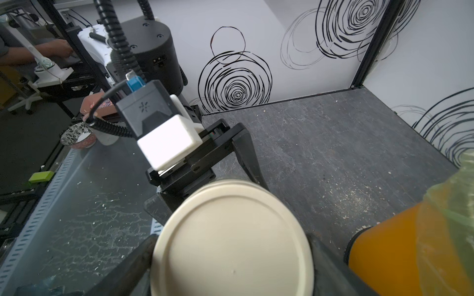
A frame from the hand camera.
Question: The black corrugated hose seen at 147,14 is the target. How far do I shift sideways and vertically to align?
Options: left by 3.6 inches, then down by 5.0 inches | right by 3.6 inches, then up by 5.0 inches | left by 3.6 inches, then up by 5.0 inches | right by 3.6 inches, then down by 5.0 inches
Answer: left by 3.6 inches, then up by 5.0 inches

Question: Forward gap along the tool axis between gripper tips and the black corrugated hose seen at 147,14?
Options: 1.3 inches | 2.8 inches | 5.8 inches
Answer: 5.8 inches

